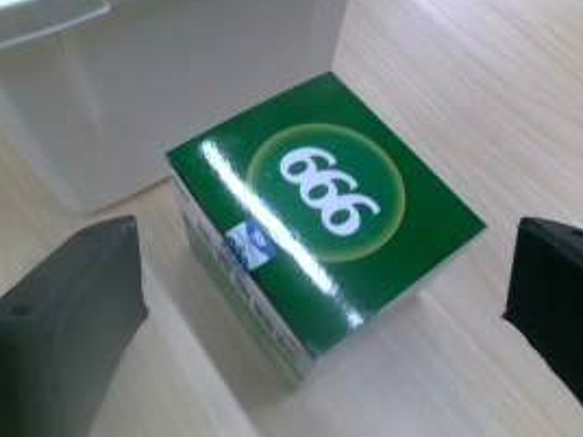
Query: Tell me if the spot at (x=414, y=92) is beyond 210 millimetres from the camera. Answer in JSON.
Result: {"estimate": true}
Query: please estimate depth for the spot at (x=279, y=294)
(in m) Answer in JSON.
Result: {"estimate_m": 0.141}
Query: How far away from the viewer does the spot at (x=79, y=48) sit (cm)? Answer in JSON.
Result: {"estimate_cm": 14.3}
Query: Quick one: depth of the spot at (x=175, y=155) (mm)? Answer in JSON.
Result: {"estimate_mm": 161}
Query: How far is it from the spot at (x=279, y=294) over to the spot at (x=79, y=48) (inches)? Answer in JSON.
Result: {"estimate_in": 3.8}
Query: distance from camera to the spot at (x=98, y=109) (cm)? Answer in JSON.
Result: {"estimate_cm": 17.0}
